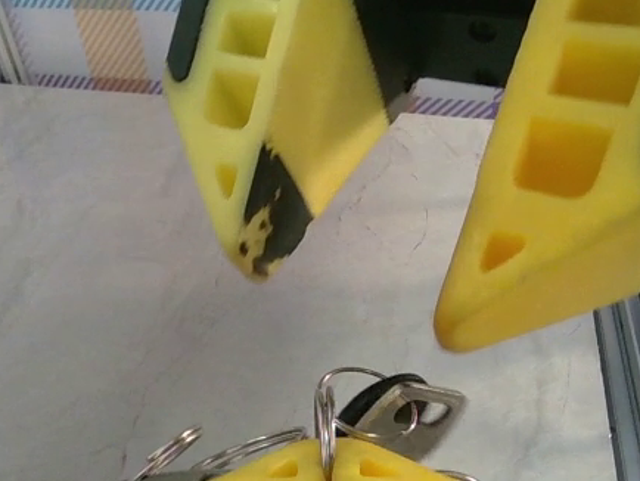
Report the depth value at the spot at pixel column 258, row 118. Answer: Approximately 98 millimetres
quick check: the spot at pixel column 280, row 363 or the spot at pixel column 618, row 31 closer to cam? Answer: The spot at pixel column 618, row 31
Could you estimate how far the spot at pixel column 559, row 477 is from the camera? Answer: Approximately 269 millimetres
